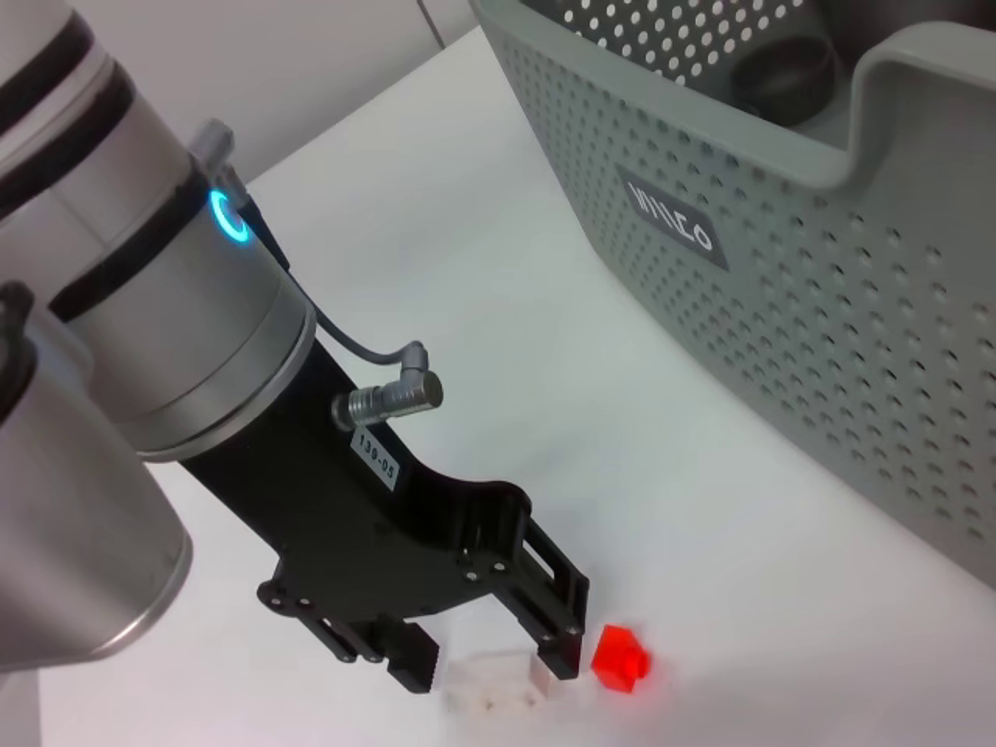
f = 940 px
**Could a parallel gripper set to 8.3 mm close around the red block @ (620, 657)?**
no

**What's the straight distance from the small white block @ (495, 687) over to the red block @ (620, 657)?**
approx. 45 mm

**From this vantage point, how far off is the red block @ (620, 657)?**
approx. 301 mm

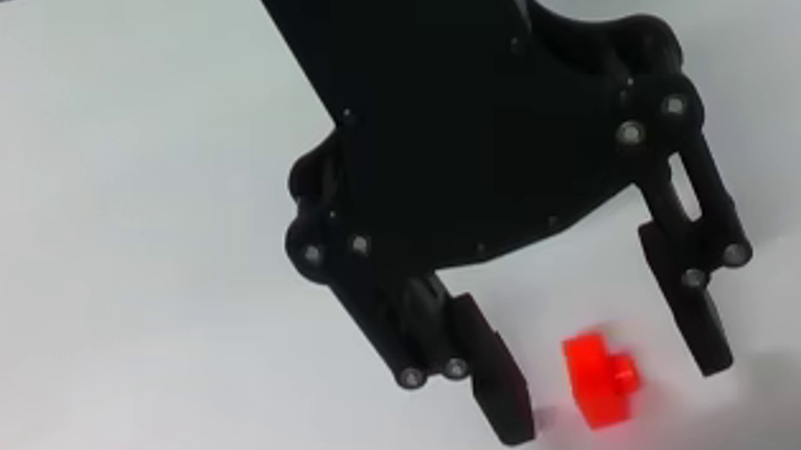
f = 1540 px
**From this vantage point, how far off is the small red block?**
approx. 341 mm

